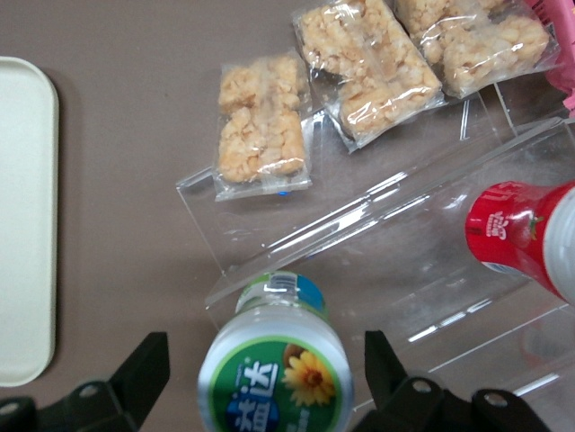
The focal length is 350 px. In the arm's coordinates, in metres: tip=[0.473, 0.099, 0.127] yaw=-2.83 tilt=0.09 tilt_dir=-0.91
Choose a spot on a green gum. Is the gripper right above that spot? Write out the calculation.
Green gum: pixel (276, 376)
Spot straight below the gripper: (269, 335)
Gap right in the image ~ 0.007 m
Gap up in the image ~ 0.001 m
Image right, in the arm's axes = (cos(yaw), sin(yaw)) = (cos(-2.83), sin(-2.83)) = (-0.952, -0.307)
Image up, in the arm's axes = (-sin(yaw), cos(yaw)) = (0.307, -0.952)
Move = gap right * image right + gap up * image up = 0.007 * (-0.952, -0.307) + 0.001 * (0.307, -0.952) = (-0.006, -0.003) m
Goal = tip + move = (0.473, 0.099) + (-0.006, -0.003) = (0.467, 0.096) m
Distance to move = sqrt((-0.006)**2 + (-0.003)**2) = 0.007 m
Lined up (within 0.02 m)? 0.007 < 0.02, so yes
